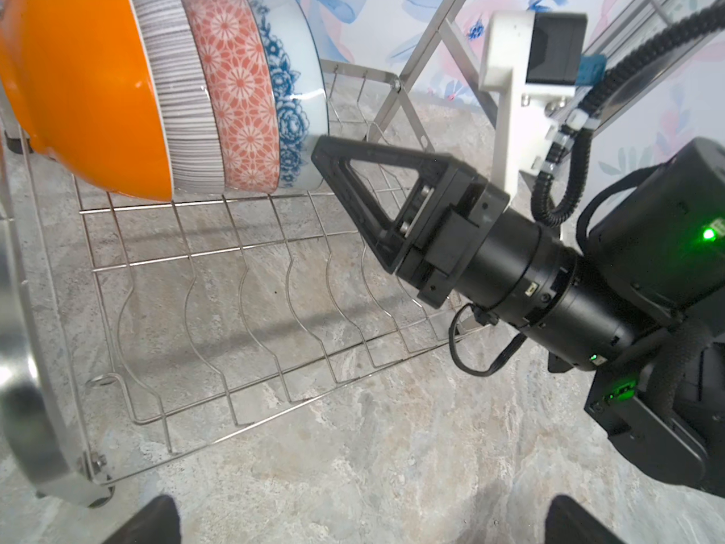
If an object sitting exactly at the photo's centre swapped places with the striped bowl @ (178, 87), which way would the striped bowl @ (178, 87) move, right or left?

Right.

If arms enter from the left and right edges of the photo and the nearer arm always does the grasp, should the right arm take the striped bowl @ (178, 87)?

No.

